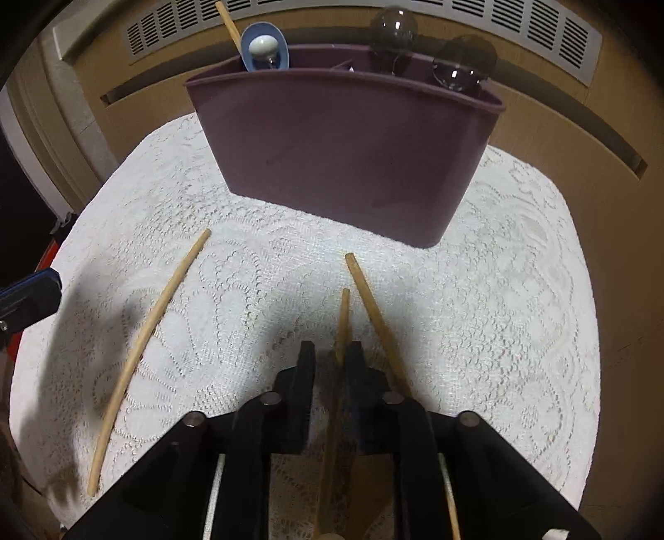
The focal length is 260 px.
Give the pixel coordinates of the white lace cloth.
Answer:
(519, 312)

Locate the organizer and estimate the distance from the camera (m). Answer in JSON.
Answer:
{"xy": [345, 154], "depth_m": 0.121}

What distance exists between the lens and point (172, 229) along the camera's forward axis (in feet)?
0.58

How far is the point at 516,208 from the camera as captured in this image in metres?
0.18

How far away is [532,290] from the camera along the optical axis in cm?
14.1

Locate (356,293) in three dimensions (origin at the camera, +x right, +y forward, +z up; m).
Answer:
(0.015, 0.147, -0.006)

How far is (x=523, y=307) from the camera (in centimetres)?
13.6

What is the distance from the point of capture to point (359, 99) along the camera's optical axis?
9.1 cm

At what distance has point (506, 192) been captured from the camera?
0.612 ft

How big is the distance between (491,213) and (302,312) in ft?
0.55

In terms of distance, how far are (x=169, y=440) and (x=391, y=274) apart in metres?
0.14

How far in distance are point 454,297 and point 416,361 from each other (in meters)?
0.05

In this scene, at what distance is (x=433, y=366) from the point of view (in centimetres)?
12.4

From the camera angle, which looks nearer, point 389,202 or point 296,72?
point 296,72

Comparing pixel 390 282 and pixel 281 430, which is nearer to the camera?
pixel 281 430

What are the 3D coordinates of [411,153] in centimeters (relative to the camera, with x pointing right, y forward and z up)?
(3.8, 10.5, 6.0)

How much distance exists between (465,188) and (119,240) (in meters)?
0.28

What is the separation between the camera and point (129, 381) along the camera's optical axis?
4.71 inches

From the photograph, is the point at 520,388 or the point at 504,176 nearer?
the point at 520,388
